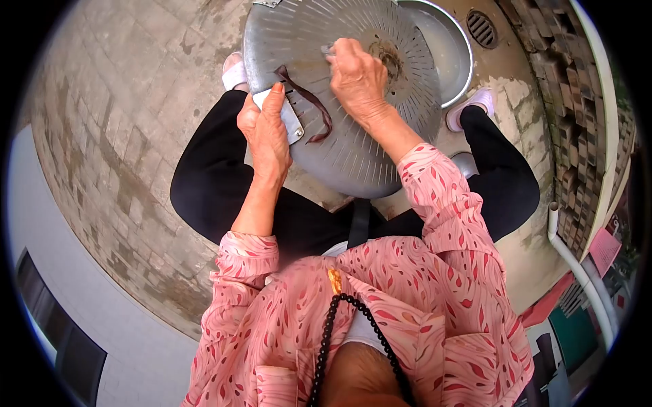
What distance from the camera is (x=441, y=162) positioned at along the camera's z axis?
23.2cm

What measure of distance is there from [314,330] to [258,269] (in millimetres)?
120

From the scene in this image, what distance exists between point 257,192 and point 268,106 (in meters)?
0.102

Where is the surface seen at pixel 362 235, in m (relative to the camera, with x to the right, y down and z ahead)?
(0.062, 0.059, 0.350)

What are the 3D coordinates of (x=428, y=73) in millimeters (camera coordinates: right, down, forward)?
(251, -313, 396)

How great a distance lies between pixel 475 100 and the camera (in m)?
0.472

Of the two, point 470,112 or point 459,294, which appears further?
point 470,112

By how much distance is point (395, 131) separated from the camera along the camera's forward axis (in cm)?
23.7

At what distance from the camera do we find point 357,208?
1.306 ft

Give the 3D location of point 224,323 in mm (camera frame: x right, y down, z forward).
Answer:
(-116, 141, 189)

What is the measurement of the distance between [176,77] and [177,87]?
0.126 ft

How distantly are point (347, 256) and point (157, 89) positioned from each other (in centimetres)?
81.5

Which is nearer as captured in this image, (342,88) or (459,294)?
(459,294)

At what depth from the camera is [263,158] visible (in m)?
0.224

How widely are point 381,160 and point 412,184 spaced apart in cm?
10.0

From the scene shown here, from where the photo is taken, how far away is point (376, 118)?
0.240 m

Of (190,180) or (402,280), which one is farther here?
(190,180)

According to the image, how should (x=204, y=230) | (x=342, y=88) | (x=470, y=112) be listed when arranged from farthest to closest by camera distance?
(x=470, y=112) > (x=204, y=230) > (x=342, y=88)

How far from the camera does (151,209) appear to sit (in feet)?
2.526

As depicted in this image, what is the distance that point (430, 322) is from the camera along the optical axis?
0.409 ft

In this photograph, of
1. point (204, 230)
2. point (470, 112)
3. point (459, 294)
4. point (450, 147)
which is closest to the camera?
point (459, 294)

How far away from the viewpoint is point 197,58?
44.5cm

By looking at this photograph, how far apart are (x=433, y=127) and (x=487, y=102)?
26.4 cm
